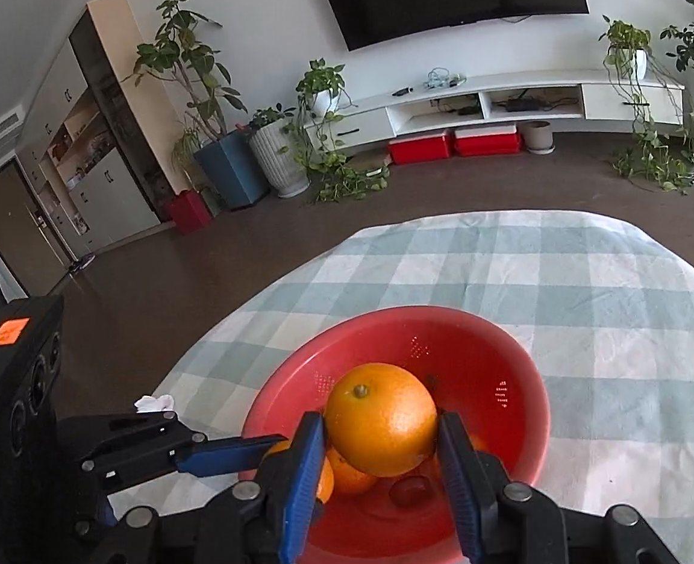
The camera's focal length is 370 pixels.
1. Who's closer to the camera, pixel (93, 293) or pixel (581, 163)?
pixel (581, 163)
2. In this picture, how far from the camera is pixel (135, 112) (feet)? Round it. Leave out the unit.
8
3. Estimate the distance from the camera to pixel (231, 36). Measure in feet. Round it. Leave out the unit.
7
4. What's the distance to pixel (526, 72) from the camera position (feet)? Round it. Leave out the unit.
5
5. How far does pixel (581, 163) sit from pixel (93, 293) (feet)? Round it. Leave out the unit.
13
6. From the camera, how far is pixel (64, 354) (feet)? Round it. Leave out the unit.
7
7. From the viewpoint of this shot, is pixel (640, 299) under 2 feet away?
Yes
8. Distance of pixel (526, 72) relative to pixel (64, 354) (feet)? Round it. Leave out the unit.
12
